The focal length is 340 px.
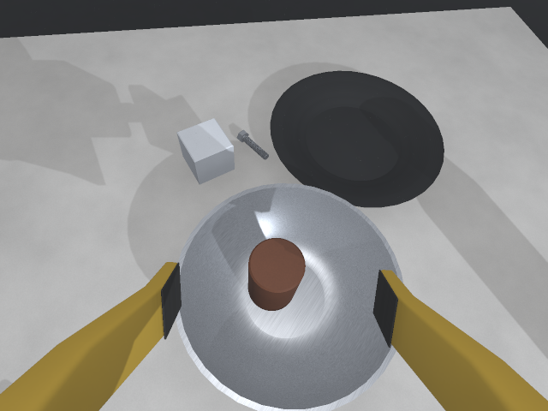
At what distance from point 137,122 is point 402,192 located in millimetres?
236

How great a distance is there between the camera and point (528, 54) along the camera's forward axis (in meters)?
0.393

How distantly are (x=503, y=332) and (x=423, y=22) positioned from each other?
13.94 inches

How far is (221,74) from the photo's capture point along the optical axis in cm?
34.0

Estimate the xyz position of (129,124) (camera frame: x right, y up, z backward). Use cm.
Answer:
(-12.8, 7.2, -30.1)

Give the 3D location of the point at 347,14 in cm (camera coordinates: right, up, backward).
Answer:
(35.0, 91.1, -161.9)

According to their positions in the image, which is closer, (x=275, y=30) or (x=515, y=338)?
(x=515, y=338)

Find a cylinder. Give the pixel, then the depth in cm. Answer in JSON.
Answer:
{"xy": [275, 273], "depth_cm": 18.9}

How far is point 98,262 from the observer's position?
0.786 ft

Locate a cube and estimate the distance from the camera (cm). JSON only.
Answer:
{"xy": [206, 151], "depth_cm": 25.3}

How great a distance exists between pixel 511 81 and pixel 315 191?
0.293 meters

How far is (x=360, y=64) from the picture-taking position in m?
0.363

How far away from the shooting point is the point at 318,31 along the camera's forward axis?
1.264 ft

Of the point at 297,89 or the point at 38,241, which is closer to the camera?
the point at 38,241

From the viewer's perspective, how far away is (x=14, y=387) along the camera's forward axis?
85 mm

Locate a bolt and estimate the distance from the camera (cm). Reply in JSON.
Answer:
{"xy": [252, 144], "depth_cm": 29.2}

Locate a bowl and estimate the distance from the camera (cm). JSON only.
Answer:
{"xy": [302, 335], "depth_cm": 22.2}

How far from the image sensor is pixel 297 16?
62.36 inches

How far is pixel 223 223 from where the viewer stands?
0.230 metres

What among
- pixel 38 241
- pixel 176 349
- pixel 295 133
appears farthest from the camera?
pixel 295 133

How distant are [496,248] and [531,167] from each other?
101 millimetres

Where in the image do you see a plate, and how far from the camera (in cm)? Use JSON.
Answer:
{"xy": [357, 138], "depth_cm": 30.7}
